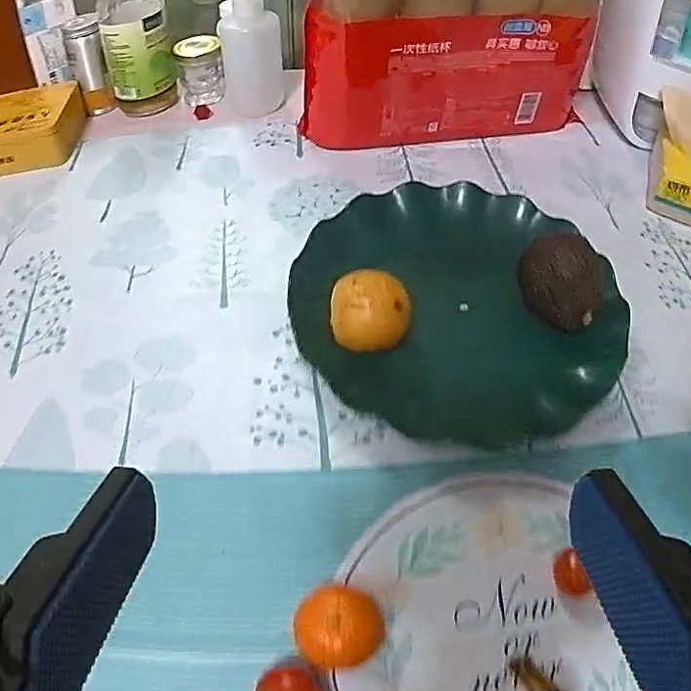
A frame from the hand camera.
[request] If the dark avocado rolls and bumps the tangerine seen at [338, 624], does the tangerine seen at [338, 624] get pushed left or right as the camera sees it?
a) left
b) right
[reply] a) left
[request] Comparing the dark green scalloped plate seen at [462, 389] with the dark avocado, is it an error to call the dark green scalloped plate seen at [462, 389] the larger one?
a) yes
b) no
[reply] b) no
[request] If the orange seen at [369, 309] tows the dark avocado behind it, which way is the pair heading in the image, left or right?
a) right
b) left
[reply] b) left
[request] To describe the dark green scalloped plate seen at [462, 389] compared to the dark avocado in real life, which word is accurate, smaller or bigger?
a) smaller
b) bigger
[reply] b) bigger
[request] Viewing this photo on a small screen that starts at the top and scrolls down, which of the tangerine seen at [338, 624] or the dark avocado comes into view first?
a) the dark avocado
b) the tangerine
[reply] a) the dark avocado
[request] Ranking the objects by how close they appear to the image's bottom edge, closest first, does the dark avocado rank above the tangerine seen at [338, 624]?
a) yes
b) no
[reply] b) no
